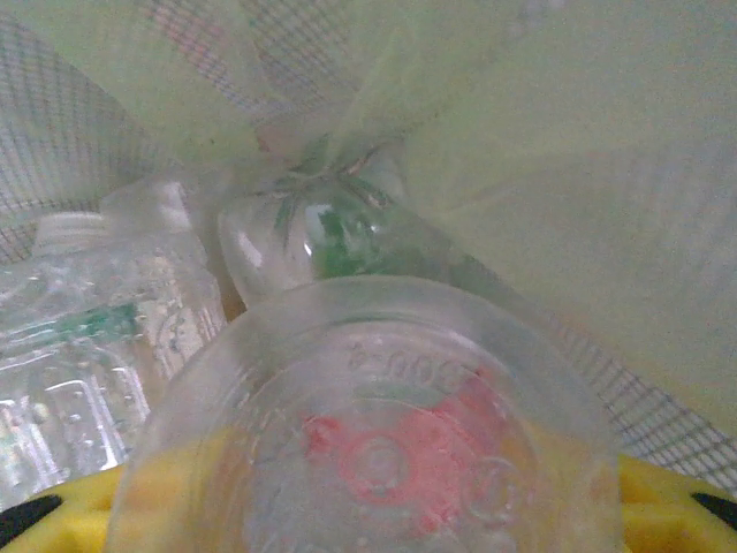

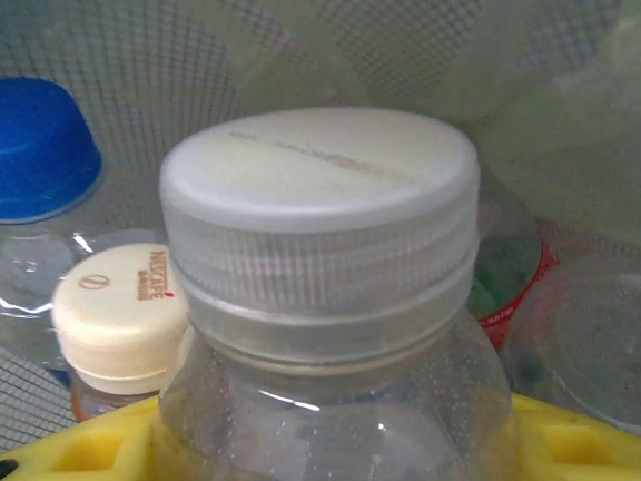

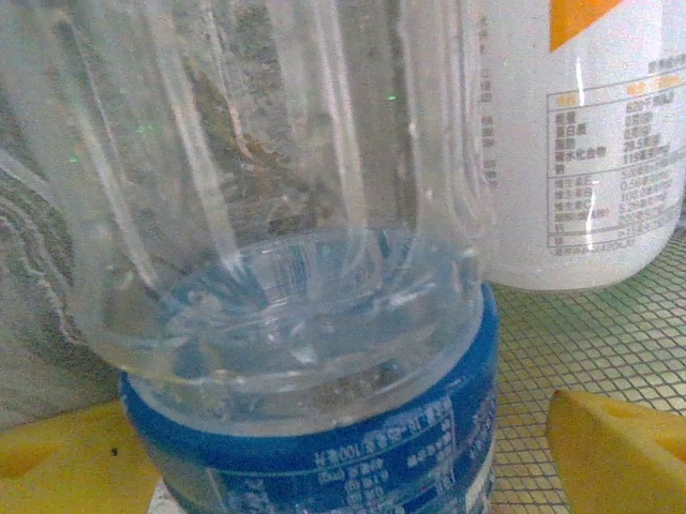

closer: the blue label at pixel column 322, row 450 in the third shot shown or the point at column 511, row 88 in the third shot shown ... The blue label at pixel column 322, row 450 in the third shot shown
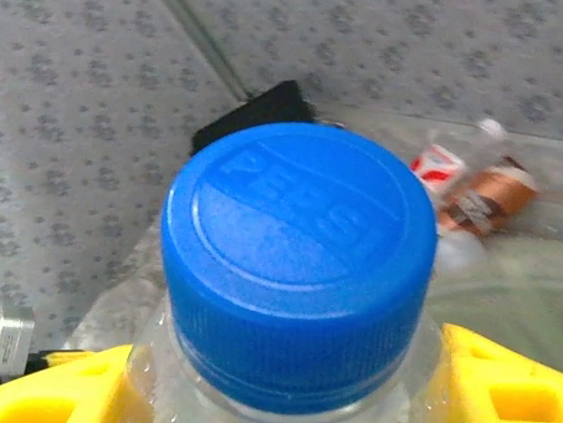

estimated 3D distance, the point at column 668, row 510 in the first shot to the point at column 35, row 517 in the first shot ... 8 centimetres
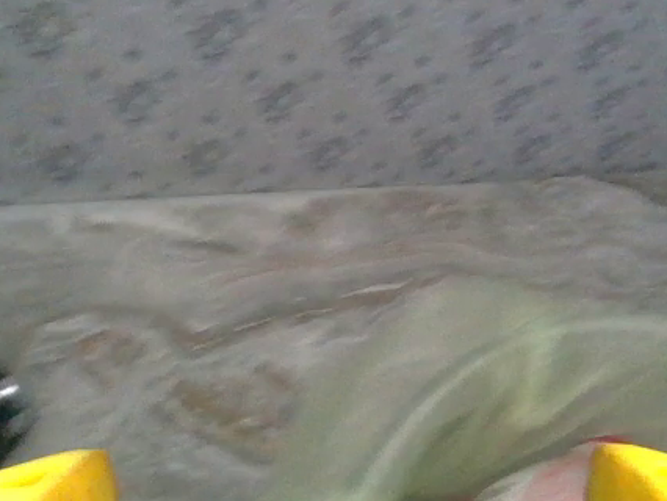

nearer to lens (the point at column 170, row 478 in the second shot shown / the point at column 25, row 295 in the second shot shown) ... The point at column 170, row 478 in the second shot shown
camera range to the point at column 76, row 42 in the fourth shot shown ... 71 centimetres
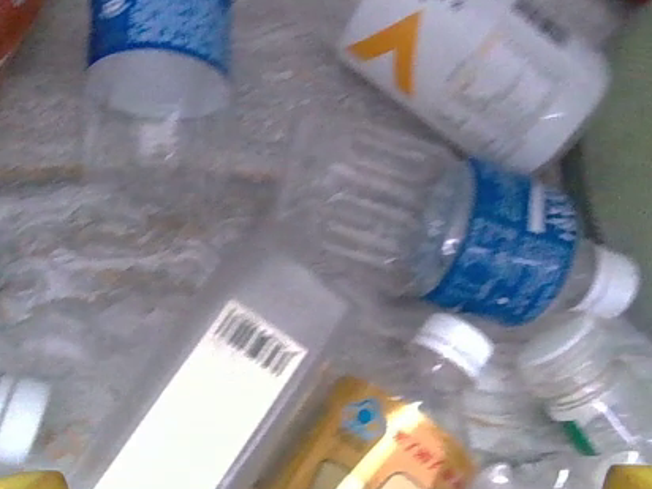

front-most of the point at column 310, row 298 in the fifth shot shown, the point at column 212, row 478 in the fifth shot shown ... The point at column 212, row 478 in the fifth shot shown
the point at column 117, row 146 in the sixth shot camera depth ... 27 centimetres
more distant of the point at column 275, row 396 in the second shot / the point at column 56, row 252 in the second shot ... The point at column 56, row 252 in the second shot
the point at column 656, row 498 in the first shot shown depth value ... 6 centimetres
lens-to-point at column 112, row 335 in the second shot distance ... 8 centimetres
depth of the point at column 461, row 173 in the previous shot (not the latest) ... 66 centimetres
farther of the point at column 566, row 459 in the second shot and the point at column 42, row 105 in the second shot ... The point at column 42, row 105 in the second shot
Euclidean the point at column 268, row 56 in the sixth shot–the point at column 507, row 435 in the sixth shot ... 21 centimetres
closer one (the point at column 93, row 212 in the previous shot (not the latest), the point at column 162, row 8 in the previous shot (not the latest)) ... The point at column 162, row 8 in the previous shot (not the latest)
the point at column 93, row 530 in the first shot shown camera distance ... 6 centimetres
